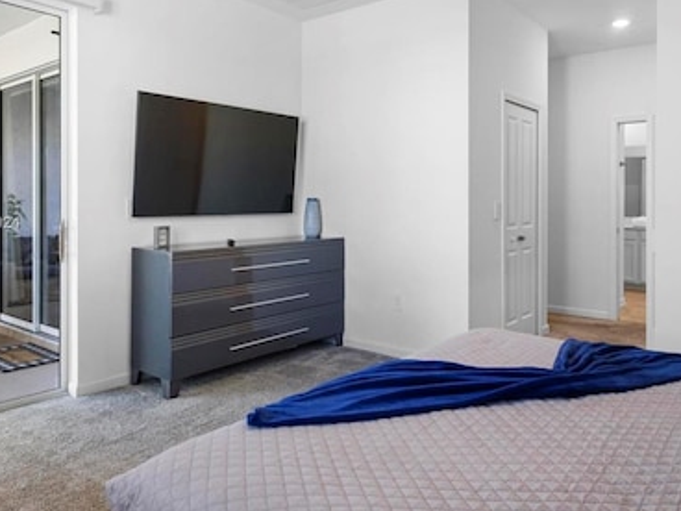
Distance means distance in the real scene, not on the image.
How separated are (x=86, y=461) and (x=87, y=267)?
4.37ft

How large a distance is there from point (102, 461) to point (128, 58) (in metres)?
2.49

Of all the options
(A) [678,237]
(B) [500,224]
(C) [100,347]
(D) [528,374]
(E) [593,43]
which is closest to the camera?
(D) [528,374]

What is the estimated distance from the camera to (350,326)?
16.1 feet

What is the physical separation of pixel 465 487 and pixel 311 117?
412cm

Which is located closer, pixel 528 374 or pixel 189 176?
pixel 528 374

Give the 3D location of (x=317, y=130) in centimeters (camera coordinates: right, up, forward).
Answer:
(-19, 109, 493)

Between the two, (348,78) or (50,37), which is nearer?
(50,37)

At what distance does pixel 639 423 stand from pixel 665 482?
0.34 metres

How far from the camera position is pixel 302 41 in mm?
4986

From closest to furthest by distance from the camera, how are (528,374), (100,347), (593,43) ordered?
(528,374) < (100,347) < (593,43)

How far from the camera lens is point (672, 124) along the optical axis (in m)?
3.11

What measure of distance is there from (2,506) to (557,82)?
612 centimetres

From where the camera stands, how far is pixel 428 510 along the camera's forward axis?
116cm

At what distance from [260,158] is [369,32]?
135 centimetres

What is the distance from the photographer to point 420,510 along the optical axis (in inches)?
45.7

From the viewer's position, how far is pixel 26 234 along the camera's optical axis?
381 centimetres

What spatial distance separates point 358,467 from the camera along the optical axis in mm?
1344

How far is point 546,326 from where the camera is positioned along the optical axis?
540 cm

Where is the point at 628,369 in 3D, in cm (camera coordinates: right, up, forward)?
(103, -40, 200)

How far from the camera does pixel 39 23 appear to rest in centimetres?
360

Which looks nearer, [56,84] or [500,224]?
[56,84]

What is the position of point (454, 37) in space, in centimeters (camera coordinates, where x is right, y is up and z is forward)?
(84, 159, 405)
